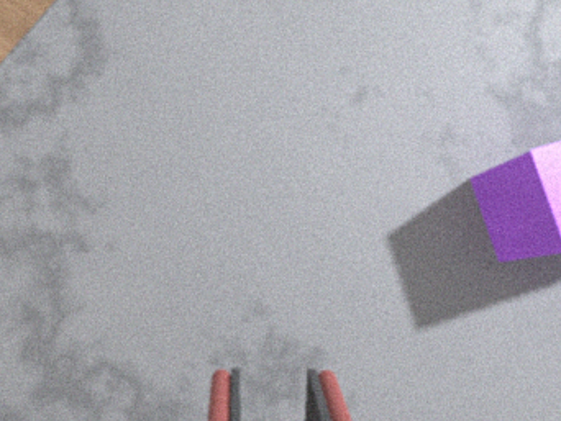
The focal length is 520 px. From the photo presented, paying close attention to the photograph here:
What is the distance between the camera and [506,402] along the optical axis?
0.657ft

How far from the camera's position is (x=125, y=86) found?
19.4cm

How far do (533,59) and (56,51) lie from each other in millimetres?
192

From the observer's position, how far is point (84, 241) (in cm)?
18.0

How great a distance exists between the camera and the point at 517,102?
0.226m

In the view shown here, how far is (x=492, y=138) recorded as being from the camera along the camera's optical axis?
0.221 meters

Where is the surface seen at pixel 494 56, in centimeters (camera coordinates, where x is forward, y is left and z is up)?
(22.8, -8.7, 6.3)

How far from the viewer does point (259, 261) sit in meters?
0.191

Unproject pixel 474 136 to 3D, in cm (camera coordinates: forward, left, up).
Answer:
(21.9, -7.7, 2.9)

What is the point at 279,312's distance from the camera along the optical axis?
0.189 metres

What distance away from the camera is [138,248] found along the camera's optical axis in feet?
0.601

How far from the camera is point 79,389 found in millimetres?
170

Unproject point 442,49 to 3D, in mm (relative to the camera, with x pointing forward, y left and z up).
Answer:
(224, -65, 65)

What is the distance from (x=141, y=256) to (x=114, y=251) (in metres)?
0.010
